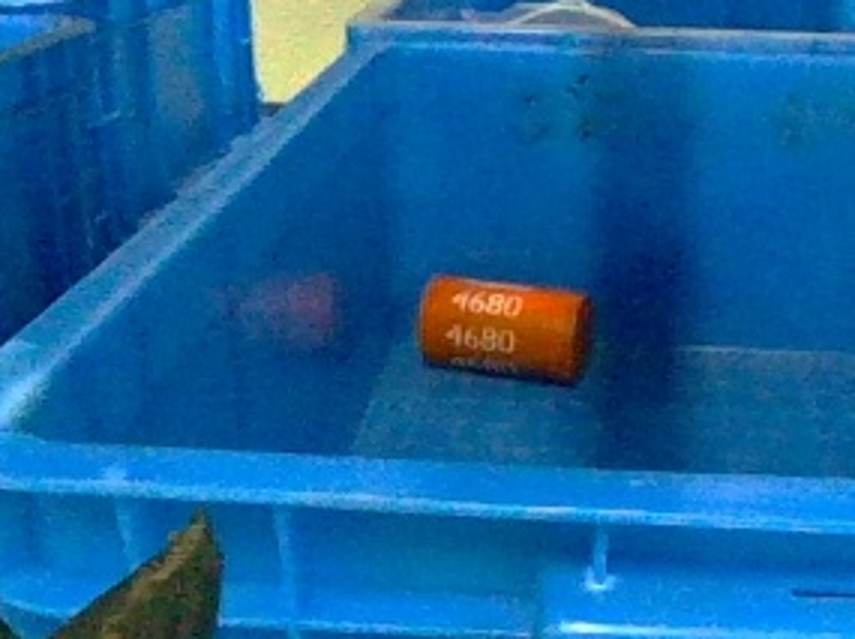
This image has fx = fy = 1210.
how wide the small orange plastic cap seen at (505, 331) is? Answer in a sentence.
Measured across, the small orange plastic cap seen at (505, 331) comes to 0.047 meters.

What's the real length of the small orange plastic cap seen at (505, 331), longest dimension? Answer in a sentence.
Based on the photo, the length of the small orange plastic cap seen at (505, 331) is estimated at 0.086 meters.

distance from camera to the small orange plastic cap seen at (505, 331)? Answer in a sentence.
The camera is separated from the small orange plastic cap seen at (505, 331) by 0.584 meters.

